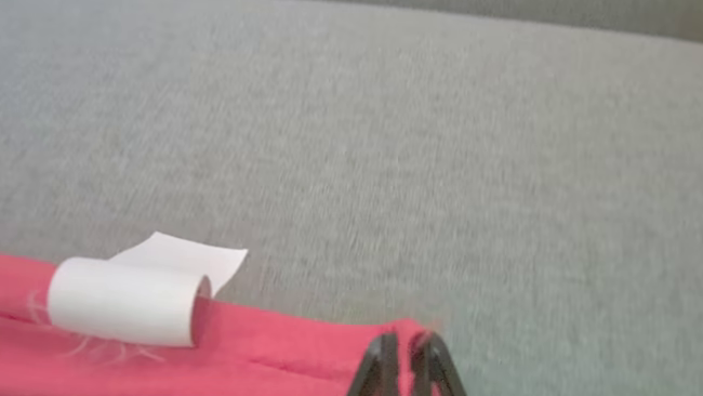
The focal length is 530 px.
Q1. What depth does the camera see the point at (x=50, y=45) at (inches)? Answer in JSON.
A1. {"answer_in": 11}

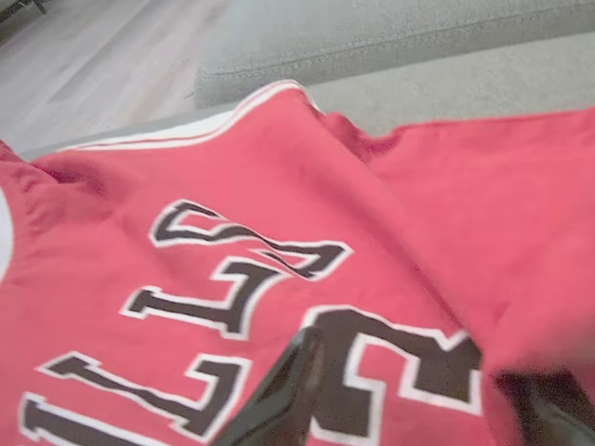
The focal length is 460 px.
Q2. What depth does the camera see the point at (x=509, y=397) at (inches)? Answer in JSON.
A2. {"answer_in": 3}

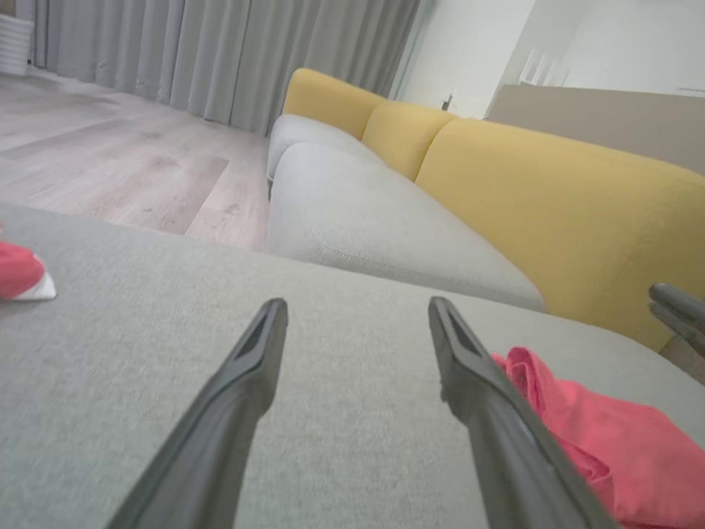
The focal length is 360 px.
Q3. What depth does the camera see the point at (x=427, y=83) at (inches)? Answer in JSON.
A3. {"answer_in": 106}

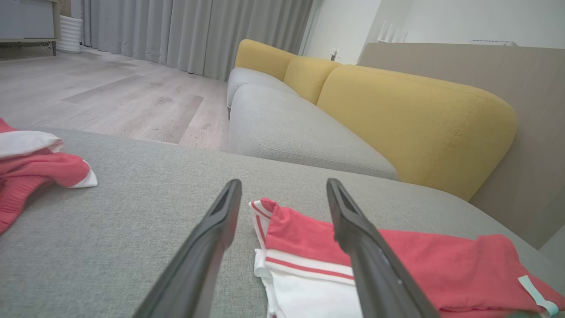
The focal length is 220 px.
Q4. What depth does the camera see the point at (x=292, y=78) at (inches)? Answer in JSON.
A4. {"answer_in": 91}

